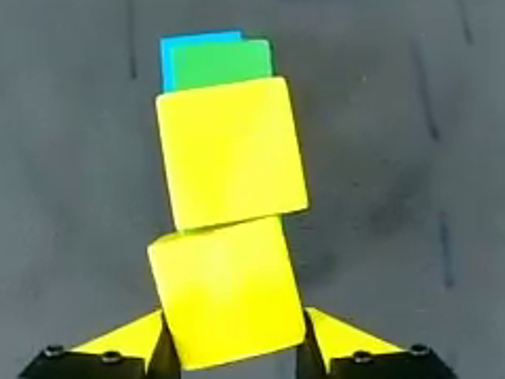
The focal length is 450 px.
The small yellow cube seen at (228, 135) has a width of 3.0 cm.
In camera coordinates, the green cube seen at (205, 64) has a depth of 12.9 cm.
